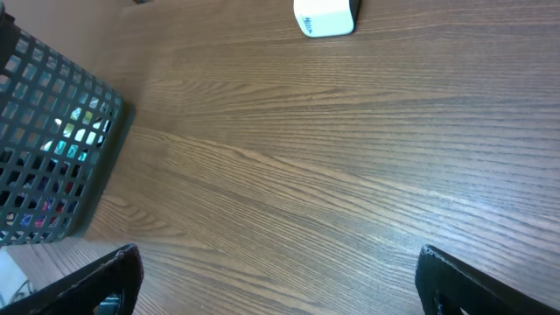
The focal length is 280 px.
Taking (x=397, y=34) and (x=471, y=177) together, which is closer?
(x=471, y=177)

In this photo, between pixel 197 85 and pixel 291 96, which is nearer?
pixel 291 96

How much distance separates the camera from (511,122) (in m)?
0.301

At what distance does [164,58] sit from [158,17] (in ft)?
0.583

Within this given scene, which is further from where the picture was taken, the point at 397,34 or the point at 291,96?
the point at 291,96

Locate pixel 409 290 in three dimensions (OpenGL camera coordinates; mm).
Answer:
(139, -142, -298)

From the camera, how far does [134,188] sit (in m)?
0.587

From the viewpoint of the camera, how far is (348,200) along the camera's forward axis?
36.0 cm

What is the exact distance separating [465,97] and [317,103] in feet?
0.622

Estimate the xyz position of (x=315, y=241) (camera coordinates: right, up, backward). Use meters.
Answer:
(0.049, -0.109, -0.365)

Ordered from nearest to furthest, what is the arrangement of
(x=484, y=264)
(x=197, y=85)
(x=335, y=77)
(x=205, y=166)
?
(x=484, y=264) < (x=335, y=77) < (x=205, y=166) < (x=197, y=85)

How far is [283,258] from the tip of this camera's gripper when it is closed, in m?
0.302

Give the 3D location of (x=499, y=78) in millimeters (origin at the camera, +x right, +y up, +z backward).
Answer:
(253, 89, -320)

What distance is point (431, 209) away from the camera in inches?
12.25

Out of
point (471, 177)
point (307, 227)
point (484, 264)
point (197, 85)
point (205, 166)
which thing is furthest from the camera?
point (197, 85)

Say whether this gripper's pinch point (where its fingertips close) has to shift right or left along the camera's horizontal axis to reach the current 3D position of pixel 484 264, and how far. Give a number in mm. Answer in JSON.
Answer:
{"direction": "right", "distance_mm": 202}

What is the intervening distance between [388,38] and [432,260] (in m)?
0.397

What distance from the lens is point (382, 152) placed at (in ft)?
1.175

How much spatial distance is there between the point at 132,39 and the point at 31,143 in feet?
1.459

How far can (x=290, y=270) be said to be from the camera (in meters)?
0.368

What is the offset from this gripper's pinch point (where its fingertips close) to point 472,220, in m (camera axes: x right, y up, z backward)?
(0.202, -0.032, -0.195)

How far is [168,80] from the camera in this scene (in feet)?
2.149

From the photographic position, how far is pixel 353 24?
42.7cm

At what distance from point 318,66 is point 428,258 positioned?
1.331 feet

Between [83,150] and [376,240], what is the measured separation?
59.0 centimetres

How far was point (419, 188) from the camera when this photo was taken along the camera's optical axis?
0.324 m

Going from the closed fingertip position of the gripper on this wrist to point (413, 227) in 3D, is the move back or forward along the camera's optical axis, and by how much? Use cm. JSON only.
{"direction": "forward", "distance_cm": 22.0}
